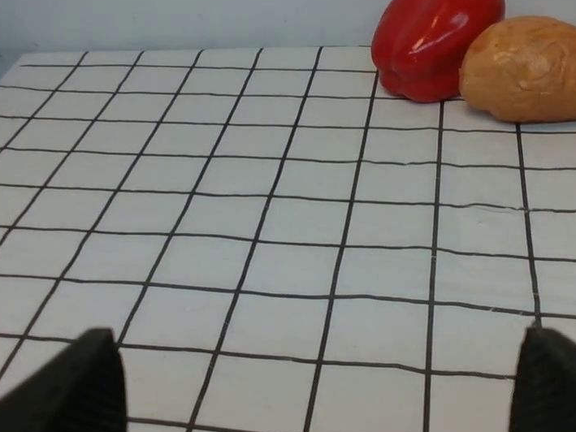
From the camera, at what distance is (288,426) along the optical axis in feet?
0.970

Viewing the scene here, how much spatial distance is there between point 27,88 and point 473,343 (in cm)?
40.1

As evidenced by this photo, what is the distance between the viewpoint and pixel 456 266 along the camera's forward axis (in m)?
0.359

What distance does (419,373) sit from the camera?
30.9 cm

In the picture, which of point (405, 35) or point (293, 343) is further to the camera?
point (405, 35)

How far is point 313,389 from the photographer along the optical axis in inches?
12.16

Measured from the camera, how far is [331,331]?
1.095 ft

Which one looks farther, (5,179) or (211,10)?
(211,10)

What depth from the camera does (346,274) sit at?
1.191ft

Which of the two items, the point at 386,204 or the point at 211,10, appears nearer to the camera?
the point at 386,204

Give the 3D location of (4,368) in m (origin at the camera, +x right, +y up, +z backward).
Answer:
(-0.128, -0.069, -0.337)

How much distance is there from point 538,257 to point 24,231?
278 mm

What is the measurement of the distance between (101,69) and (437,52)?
0.886 ft

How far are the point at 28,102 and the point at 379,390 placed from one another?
14.48 inches

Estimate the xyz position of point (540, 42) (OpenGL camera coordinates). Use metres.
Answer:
(0.150, 0.103, -0.430)

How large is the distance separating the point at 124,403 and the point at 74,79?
492 millimetres

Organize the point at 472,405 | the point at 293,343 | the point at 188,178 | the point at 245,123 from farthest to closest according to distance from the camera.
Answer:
1. the point at 245,123
2. the point at 188,178
3. the point at 293,343
4. the point at 472,405

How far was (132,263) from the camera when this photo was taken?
1.271 ft

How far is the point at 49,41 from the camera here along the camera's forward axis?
620 millimetres

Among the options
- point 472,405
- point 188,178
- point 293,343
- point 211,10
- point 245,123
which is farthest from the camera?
point 211,10

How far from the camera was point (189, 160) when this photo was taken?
1.525 ft

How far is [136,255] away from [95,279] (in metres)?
0.025

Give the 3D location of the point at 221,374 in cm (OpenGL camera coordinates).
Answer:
(-2.9, -6.9, -32.0)
